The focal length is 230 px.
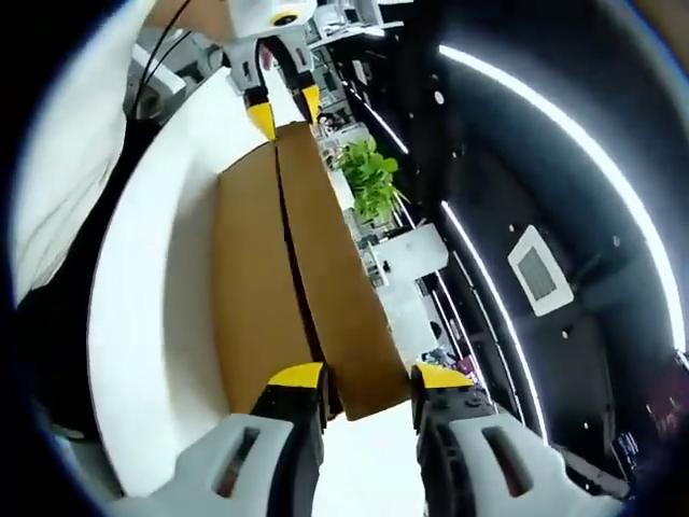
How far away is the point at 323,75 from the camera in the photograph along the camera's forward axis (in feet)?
14.715

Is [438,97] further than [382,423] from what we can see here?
Yes

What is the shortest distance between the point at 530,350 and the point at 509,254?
1.726m

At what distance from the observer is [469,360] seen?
119.44 inches

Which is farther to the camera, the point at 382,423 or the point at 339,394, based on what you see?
the point at 382,423

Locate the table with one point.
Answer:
(151, 323)

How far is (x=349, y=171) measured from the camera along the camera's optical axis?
2.700 feet

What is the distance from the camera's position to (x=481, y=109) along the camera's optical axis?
6.538ft

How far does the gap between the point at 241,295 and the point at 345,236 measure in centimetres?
8.9

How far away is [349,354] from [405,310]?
1205mm

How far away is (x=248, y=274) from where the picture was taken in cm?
15.5

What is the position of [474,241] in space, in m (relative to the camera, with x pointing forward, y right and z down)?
(3.756, 2.024, -0.369)

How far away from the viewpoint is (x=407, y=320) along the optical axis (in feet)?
4.081

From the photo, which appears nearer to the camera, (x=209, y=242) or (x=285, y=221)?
(x=285, y=221)

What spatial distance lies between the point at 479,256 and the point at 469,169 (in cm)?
161.0

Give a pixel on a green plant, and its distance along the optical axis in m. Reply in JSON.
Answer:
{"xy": [371, 178], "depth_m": 0.812}

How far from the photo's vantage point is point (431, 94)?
2.764 metres

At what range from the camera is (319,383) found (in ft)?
0.300

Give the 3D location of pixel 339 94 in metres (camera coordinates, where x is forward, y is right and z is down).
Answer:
(4.783, -0.610, -4.453)
